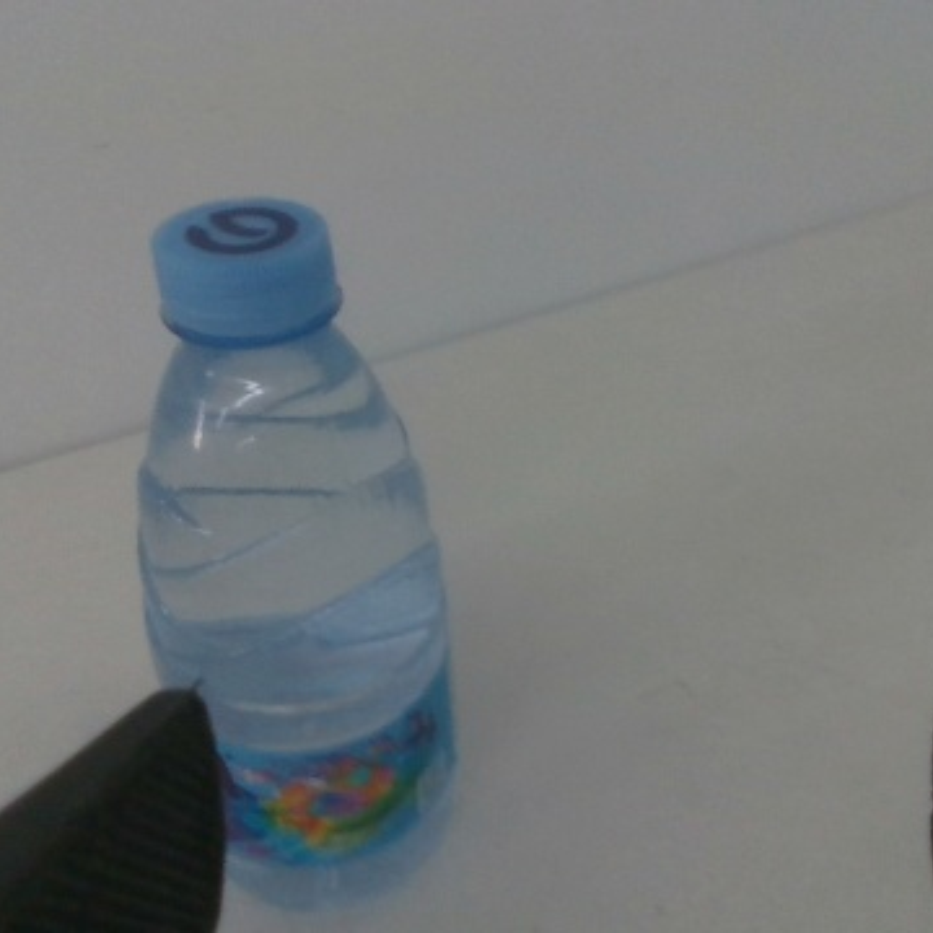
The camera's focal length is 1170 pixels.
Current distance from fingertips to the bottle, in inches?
5
